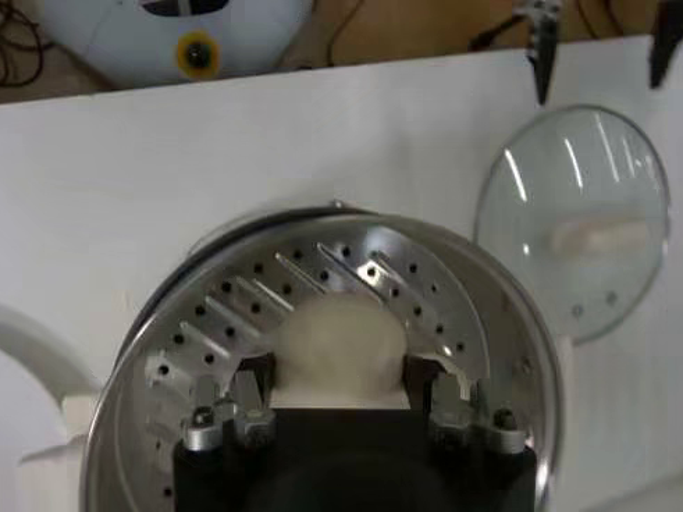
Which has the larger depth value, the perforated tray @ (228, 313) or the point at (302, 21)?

The point at (302, 21), I'd say.

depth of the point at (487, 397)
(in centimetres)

The camera is 17.1cm from the point at (487, 397).

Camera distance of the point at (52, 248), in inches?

Its depth is about 15.3in.

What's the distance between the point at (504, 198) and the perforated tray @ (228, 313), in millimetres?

Around 361mm.

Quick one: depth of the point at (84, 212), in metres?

The camera is 0.393m from the point at (84, 212).

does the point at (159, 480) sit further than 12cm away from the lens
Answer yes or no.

yes

